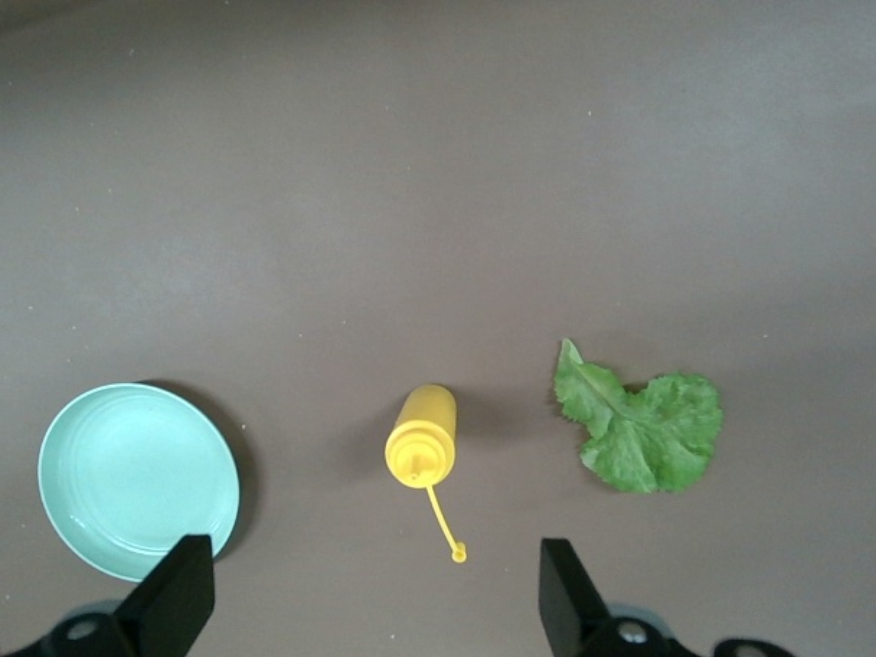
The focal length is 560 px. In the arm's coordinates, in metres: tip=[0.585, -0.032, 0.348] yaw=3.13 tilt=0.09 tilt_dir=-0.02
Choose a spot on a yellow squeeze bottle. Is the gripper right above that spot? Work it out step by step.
Yellow squeeze bottle: at (419, 445)
Going straight down, the gripper lands at: (439, 369)
Offset right in the picture ≈ -0.006 m
Offset up in the picture ≈ -0.028 m
Picture right, in the arm's axes = (cos(yaw), sin(yaw)) = (cos(3.13), sin(3.13)) = (-1.000, 0.012)
Picture up, in the arm's axes = (-sin(yaw), cos(yaw)) = (-0.012, -1.000)
Move = offset right × picture right + offset up × picture up = -0.006 × (-1.000, 0.012) + (-0.028) × (-0.012, -1.000) = (0.006, 0.028) m
Target = tip + move = (0.585, -0.032) + (0.006, 0.028) = (0.591, -0.004) m
Distance to move = √(0.006² + 0.028²) = 0.029 m
Lined up (within 0.02 m)? 0.029 ≥ 0.02, so no
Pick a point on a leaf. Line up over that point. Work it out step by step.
Leaf: at (653, 435)
Going straight down, the gripper lands at: (439, 369)
Offset right in the picture ≈ 0.190 m
Offset up in the picture ≈ -0.059 m
Picture right, in the arm's axes = (cos(yaw), sin(yaw)) = (cos(3.13), sin(3.13)) = (-1.000, 0.012)
Picture up, in the arm's axes = (-sin(yaw), cos(yaw)) = (-0.012, -1.000)
Move = offset right × picture right + offset up × picture up = 0.190 × (-1.000, 0.012) + (-0.059) × (-0.012, -1.000) = (-0.189, 0.061) m
Target = tip + move = (0.585, -0.032) + (-0.189, 0.061) = (0.396, 0.029) m
Distance to move = √((-0.189)² + 0.061²) = 0.199 m
Lined up before moving (within 0.02 m)? 0.199 ≥ 0.02, so no
